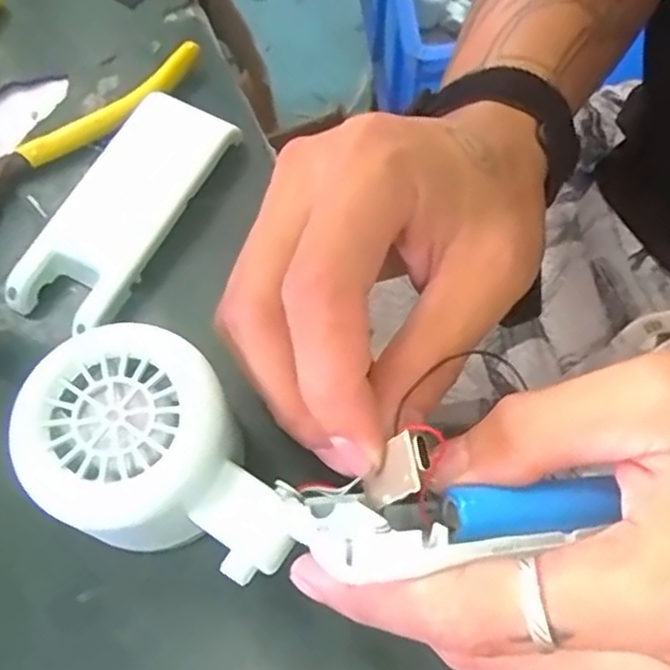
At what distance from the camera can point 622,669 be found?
0.524 ft

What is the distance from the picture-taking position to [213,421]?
7.70 inches

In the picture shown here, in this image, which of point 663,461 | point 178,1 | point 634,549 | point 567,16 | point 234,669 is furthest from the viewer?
point 178,1

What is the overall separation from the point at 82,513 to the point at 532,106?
20.5cm

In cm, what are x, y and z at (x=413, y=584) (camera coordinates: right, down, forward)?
(1.8, 5.9, 17.1)

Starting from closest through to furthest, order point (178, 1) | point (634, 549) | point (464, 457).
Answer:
point (634, 549)
point (464, 457)
point (178, 1)

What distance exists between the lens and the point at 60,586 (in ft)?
0.73

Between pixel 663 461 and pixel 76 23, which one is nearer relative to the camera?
pixel 663 461

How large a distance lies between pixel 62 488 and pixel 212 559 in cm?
6.0

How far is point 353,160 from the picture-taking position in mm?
193

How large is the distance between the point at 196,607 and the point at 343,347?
0.10 meters

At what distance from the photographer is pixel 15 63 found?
0.31 m

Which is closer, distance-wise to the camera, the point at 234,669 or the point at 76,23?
the point at 234,669

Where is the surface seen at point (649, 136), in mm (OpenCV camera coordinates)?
(170, -107, 396)

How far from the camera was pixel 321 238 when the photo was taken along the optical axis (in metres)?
0.19

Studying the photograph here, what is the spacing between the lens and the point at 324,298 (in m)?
0.18

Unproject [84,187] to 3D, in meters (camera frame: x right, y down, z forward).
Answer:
(-0.092, -0.055, 0.269)

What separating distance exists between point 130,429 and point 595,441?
0.12 meters

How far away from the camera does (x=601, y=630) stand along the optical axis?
15.4 cm

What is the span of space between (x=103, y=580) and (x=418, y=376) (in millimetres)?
117

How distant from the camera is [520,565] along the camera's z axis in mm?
163

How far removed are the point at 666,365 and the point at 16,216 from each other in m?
0.23

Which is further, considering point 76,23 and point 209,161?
point 76,23
